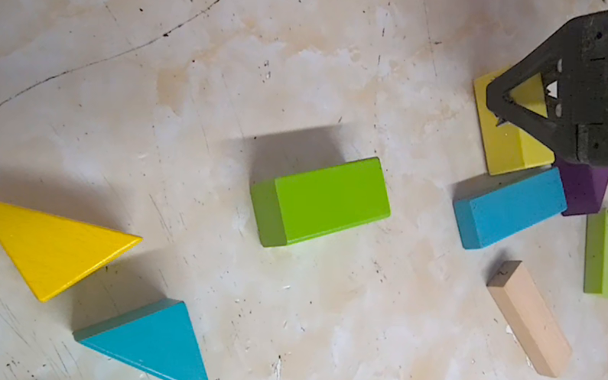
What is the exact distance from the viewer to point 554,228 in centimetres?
36.2

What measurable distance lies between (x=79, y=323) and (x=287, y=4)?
17.9cm

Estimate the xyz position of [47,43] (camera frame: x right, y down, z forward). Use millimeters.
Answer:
(-105, -56, 221)

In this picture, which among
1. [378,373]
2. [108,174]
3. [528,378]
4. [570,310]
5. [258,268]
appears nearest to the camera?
[108,174]

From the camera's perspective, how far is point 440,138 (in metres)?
0.319

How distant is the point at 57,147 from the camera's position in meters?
0.217

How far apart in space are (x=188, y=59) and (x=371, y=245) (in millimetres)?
131

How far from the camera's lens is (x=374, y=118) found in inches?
11.66

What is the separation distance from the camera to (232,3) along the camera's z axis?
26.3 cm

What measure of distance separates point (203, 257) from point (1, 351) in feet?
0.283

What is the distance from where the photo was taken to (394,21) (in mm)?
312

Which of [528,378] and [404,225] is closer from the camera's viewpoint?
[404,225]

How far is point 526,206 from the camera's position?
1.072 feet

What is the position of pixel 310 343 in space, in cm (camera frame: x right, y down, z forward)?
(0.4, 7.4, 25.9)

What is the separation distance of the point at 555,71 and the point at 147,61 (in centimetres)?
21.3

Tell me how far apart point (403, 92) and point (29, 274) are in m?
0.218

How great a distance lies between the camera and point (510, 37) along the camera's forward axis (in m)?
0.362

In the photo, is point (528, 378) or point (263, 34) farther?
point (528, 378)

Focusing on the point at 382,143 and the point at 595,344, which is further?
the point at 595,344

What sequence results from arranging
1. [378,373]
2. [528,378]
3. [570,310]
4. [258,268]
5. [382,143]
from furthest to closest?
[570,310] > [528,378] > [382,143] > [378,373] > [258,268]

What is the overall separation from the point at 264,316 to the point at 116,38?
0.449 feet

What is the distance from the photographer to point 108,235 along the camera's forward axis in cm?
19.4

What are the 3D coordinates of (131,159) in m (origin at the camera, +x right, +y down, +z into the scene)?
(-0.075, -0.012, 0.230)
